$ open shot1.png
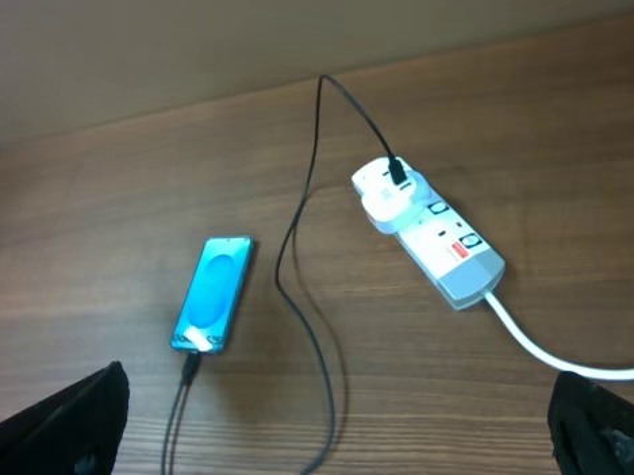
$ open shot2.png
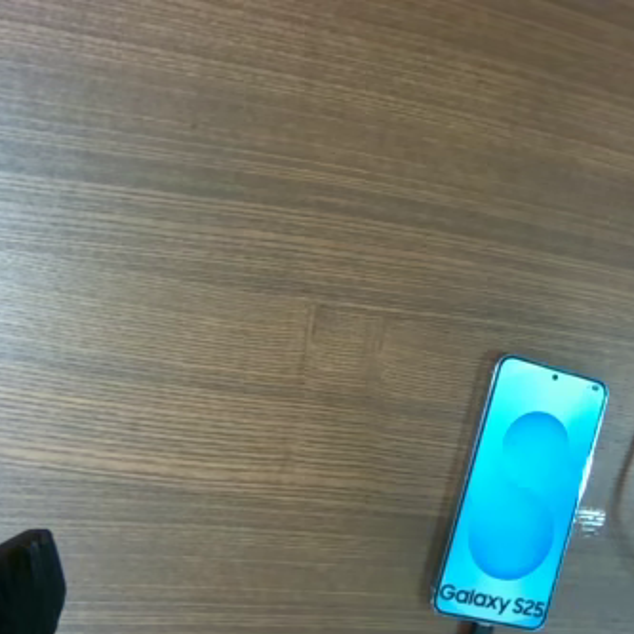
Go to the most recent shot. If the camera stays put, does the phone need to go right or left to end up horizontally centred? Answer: Left.
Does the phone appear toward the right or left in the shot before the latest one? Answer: Left.
